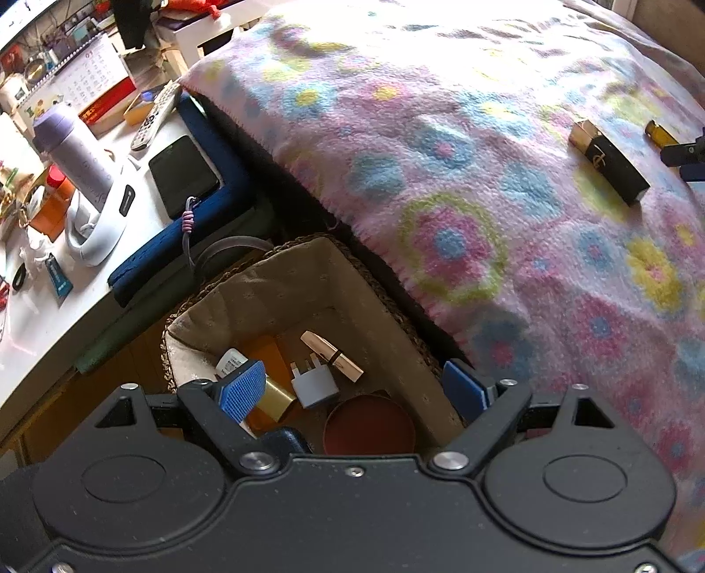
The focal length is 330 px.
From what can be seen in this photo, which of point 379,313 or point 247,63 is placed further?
point 247,63

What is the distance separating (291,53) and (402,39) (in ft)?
0.468

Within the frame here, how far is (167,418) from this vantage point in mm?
86

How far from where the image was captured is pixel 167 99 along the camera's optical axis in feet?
1.438

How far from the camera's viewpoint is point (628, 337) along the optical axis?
15.4cm

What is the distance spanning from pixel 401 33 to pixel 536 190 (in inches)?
10.92

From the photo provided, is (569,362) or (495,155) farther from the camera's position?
(495,155)

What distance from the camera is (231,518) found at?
43mm

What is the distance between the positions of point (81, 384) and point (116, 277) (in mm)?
442

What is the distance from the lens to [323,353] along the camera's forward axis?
0.309 meters

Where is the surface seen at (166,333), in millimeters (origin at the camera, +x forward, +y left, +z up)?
(255, 167, -39)

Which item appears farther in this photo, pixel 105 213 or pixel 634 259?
pixel 105 213

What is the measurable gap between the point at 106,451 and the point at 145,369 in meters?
0.627

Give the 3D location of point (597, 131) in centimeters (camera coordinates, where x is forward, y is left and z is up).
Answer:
(19.5, -20.0, 13.0)

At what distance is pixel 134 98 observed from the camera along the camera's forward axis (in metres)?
0.488

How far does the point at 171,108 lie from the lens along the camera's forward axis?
45.0 cm

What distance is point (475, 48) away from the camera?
0.287m
